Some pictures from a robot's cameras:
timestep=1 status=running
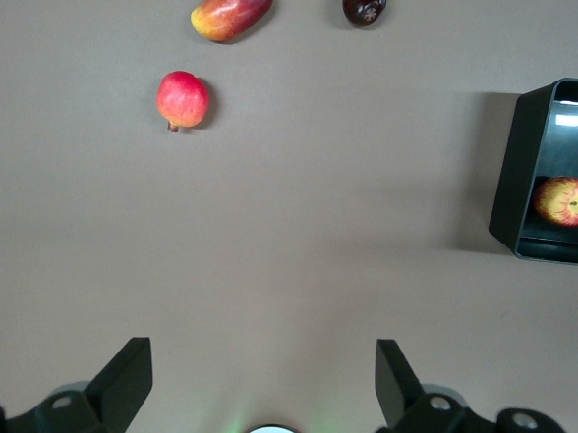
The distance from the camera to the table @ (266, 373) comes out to 0.702 m.
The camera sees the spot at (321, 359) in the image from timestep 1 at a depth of 0.690 m.
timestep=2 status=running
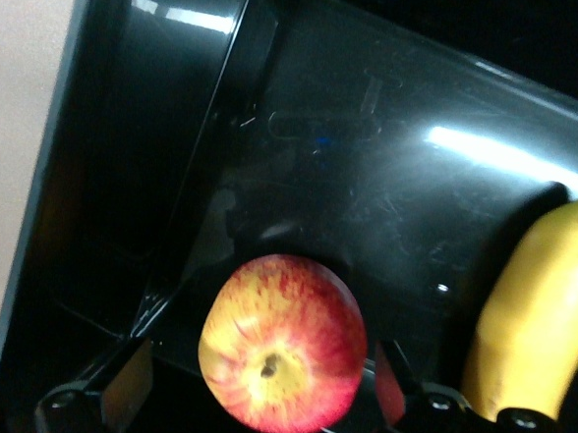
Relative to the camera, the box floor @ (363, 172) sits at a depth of 0.193 m.
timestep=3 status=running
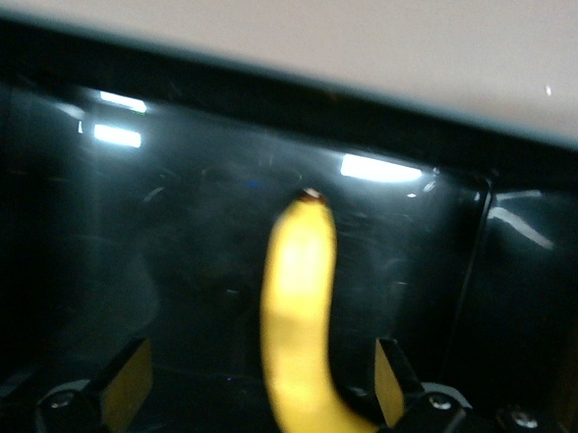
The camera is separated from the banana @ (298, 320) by 0.210 m.
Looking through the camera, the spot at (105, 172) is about 0.233 m away.
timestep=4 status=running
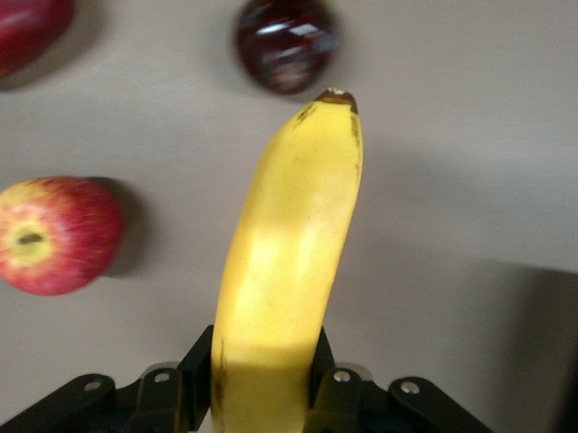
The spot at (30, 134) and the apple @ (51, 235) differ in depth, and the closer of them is the apple @ (51, 235).
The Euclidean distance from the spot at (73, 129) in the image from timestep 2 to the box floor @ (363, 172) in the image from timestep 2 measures 0.131 m.
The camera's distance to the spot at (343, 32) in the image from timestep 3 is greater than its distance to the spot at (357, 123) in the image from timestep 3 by 0.049 m.
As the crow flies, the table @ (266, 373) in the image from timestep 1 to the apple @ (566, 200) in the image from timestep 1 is 0.564 m.
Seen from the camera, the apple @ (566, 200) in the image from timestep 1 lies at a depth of 0.543 m.
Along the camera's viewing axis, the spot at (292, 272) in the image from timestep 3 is 0.208 m out.
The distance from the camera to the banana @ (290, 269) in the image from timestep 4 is 0.119 m.
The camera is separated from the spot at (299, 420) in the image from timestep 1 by 0.721 m.
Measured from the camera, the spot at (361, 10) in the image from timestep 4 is 0.248 m away.
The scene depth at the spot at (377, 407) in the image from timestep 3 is 0.257 m.
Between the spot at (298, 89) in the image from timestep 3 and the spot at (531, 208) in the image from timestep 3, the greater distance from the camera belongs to the spot at (531, 208) in the image from timestep 3.
